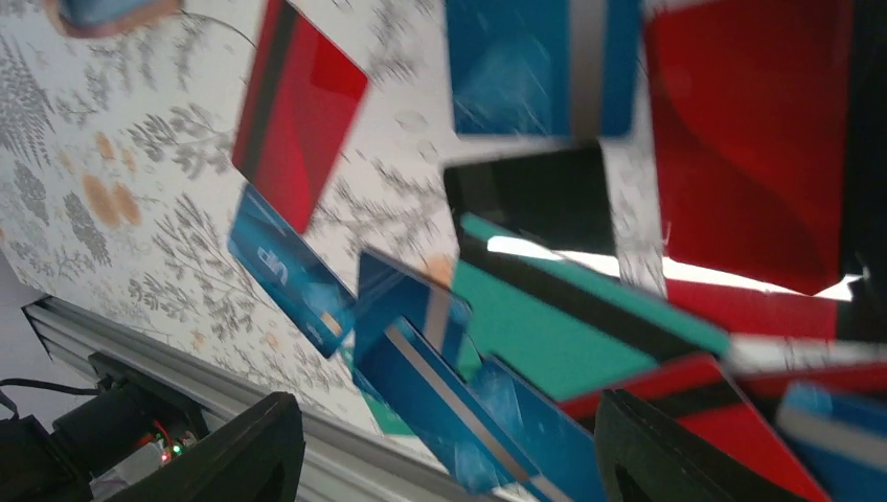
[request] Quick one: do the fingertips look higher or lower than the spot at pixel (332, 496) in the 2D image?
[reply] Higher.
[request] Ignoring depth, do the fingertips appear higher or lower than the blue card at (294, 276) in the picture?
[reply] Lower.
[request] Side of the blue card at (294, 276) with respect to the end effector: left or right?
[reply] Left.
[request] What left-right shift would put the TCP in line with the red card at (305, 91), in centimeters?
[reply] Left by 5.7 centimeters.
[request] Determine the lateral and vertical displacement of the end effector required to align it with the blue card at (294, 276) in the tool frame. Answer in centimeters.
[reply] Left by 8.0 centimeters; down by 3.3 centimeters.
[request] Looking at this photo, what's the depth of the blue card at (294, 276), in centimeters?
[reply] About 22.2 centimeters.
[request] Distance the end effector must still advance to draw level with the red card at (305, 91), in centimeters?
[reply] About 10.6 centimeters.
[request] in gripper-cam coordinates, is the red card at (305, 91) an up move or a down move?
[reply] Up.
